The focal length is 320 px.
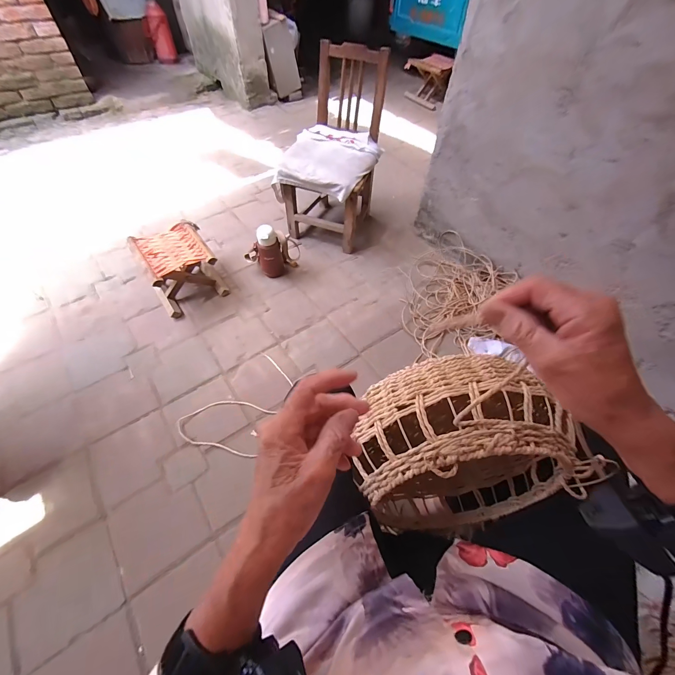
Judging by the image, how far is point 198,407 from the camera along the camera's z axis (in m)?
1.00

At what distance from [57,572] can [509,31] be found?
176.2 cm

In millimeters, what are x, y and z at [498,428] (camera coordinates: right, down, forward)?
(169, 96, 334)

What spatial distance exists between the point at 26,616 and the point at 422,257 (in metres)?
1.59

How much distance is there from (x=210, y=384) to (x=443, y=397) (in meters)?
0.88

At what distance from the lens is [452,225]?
4.361ft

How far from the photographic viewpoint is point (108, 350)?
107.7cm

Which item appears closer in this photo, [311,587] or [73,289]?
[311,587]

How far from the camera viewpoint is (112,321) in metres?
1.17

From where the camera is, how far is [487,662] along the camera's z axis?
22.8 centimetres

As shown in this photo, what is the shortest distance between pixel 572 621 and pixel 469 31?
1338mm

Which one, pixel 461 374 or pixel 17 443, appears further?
pixel 17 443

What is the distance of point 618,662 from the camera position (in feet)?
1.03

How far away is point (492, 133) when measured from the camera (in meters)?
1.02

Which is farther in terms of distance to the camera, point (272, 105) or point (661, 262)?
point (272, 105)

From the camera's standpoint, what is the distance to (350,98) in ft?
4.07

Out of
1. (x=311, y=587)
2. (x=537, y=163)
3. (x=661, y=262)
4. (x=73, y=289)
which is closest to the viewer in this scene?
(x=311, y=587)

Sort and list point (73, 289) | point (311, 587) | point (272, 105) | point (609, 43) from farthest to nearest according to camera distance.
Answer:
point (272, 105) → point (73, 289) → point (609, 43) → point (311, 587)

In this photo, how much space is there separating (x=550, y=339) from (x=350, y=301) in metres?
1.03

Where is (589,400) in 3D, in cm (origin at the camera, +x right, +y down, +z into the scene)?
(16.5, 4.1, 20.8)

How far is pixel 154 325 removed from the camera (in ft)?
3.69

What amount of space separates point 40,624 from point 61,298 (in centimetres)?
100.6

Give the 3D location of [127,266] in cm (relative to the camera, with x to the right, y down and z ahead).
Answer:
(-86.5, -29.3, 130.6)
